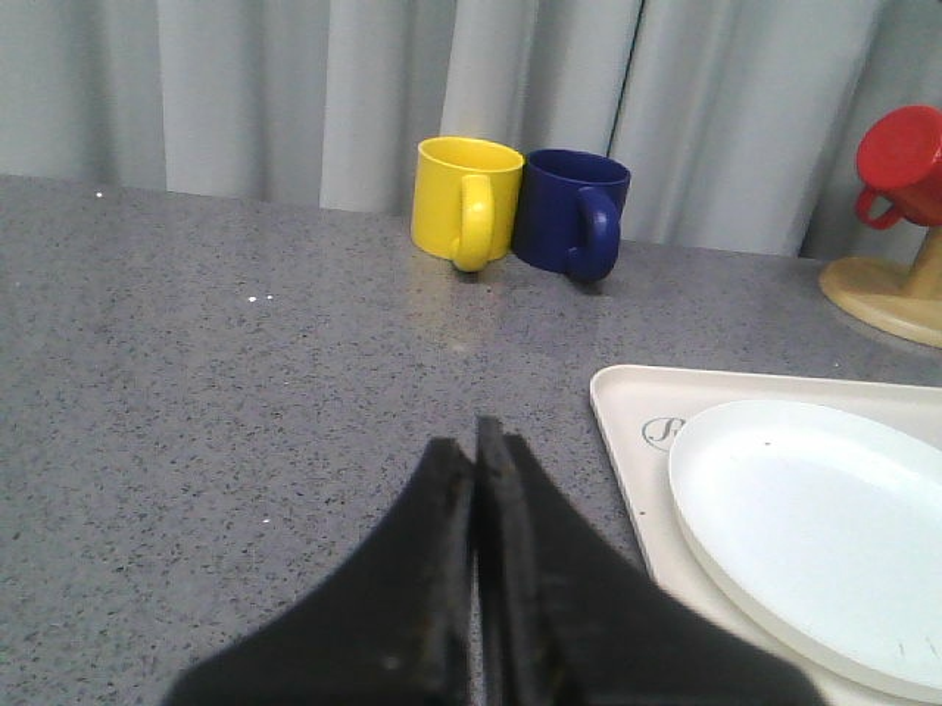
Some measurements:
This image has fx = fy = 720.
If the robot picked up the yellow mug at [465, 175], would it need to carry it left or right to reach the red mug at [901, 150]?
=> right
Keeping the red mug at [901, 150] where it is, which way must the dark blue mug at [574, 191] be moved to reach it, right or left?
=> right
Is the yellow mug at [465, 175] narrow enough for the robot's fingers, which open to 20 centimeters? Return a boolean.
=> true
